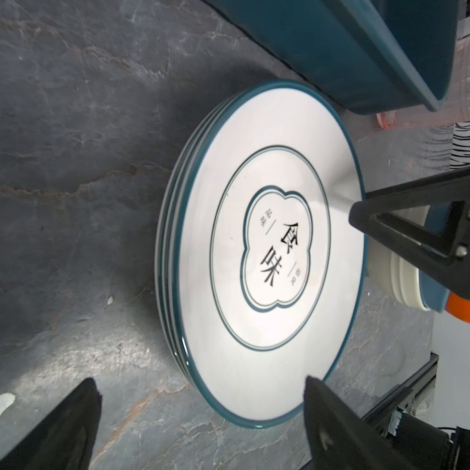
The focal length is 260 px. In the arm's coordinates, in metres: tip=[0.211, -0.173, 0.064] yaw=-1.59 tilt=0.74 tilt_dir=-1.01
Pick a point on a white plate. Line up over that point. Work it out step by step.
White plate: pixel (272, 173)
Spot straight below the gripper: (130, 331)
Offset right in the image ~ 0.093 m
Offset up in the image ~ 0.084 m
Image right, in the arm's axes = (cos(yaw), sin(yaw)) = (cos(-1.59), sin(-1.59)) = (-0.019, -1.000)
Image up, in the arm's axes = (-sin(yaw), cos(yaw)) = (1.000, -0.019)
Move = offset right * image right + offset up * image up = 0.093 * (-0.019, -1.000) + 0.084 * (1.000, -0.019) = (0.082, -0.095) m
Target = tip + move = (0.211, -0.173) + (0.082, -0.095) = (0.293, -0.268) m
Length of the move = sqrt(0.082**2 + (-0.095)**2) = 0.125 m
Lined up to begin with (within 0.02 m)? 0.125 >= 0.02, so no
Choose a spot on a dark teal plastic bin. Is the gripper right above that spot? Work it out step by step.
Dark teal plastic bin: pixel (371, 53)
Spot straight below the gripper: (130, 331)
Offset right in the image ~ 0.127 m
Offset up in the image ~ 0.148 m
Image right, in the arm's axes = (cos(yaw), sin(yaw)) = (cos(-1.59), sin(-1.59)) = (-0.019, -1.000)
Image up, in the arm's axes = (-sin(yaw), cos(yaw)) = (1.000, -0.019)
Move = offset right * image right + offset up * image up = 0.127 * (-0.019, -1.000) + 0.148 * (1.000, -0.019) = (0.146, -0.130) m
Target = tip + move = (0.211, -0.173) + (0.146, -0.130) = (0.357, -0.303) m
Length of the move = sqrt(0.146**2 + (-0.130)**2) = 0.195 m
Lined up (within 0.02 m)? 0.195 >= 0.02, so no
